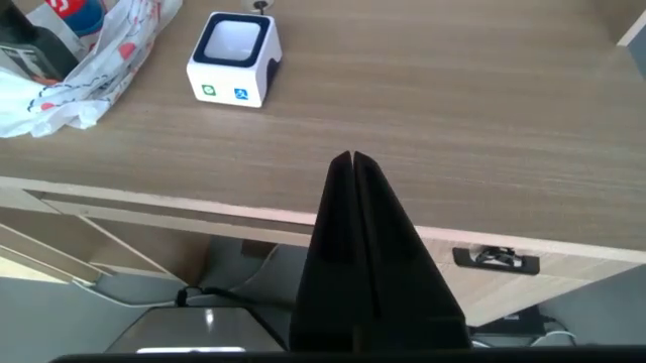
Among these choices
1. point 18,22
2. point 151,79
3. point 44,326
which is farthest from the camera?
point 44,326

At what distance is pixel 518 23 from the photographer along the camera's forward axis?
1.830 feet

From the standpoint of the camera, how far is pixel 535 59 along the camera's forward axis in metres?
0.507

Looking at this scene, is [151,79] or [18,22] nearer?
[18,22]

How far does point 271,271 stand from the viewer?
1.030m

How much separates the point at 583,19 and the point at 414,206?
485 mm

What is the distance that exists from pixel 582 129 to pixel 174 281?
43.07 inches

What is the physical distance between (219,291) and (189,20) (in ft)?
2.489

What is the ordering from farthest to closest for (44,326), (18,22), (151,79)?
(44,326) > (151,79) > (18,22)

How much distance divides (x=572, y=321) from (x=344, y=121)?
1.068 metres

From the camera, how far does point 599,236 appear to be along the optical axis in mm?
359

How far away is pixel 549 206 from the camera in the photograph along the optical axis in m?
0.379

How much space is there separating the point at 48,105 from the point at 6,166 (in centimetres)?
9.6

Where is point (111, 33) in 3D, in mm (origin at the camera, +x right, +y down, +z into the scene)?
(-291, -202, 450)

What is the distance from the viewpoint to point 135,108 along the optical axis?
461mm

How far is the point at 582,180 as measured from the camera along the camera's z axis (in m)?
0.394

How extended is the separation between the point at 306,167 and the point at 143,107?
0.254 m

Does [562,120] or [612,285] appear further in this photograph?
[612,285]

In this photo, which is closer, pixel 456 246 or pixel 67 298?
pixel 456 246

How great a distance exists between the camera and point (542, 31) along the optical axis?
0.546 m

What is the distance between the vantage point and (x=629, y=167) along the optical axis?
0.403 m

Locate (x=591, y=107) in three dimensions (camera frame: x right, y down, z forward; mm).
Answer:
(373, -101, 454)

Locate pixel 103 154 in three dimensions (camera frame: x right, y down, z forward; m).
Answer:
(-0.282, -0.032, 0.420)
